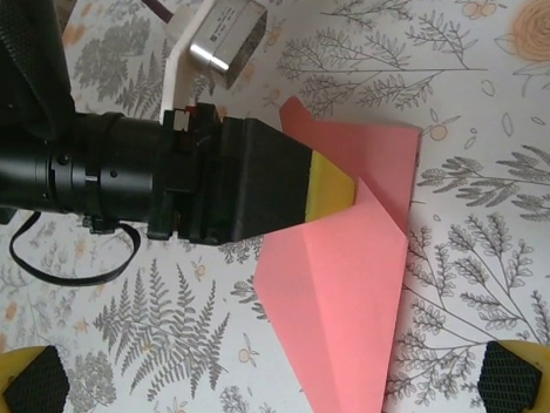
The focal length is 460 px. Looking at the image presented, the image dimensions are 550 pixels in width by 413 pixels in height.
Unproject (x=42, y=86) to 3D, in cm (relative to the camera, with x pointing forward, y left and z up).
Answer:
(19.6, 10.2, 5.3)

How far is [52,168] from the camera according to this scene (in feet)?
0.72

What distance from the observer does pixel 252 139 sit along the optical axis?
0.21 metres

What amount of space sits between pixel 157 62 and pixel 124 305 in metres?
0.24

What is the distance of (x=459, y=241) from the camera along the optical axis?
9.12 inches

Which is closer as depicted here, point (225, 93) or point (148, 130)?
point (148, 130)

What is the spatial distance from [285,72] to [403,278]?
18.0 centimetres

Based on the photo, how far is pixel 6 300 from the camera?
1.681 feet

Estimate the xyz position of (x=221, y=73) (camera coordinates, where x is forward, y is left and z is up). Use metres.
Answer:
(0.232, 0.028, 0.068)

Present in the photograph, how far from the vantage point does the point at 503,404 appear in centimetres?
8.9

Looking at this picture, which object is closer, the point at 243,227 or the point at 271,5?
the point at 243,227

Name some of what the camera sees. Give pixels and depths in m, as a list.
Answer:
- paper (340, 298): 0.251 m

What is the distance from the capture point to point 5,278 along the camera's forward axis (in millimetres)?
531

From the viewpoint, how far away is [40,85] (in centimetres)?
19.5

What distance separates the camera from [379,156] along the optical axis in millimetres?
270

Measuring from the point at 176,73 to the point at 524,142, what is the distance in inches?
6.88

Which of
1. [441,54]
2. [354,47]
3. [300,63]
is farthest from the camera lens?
[300,63]

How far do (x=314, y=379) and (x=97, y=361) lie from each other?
8.47 inches
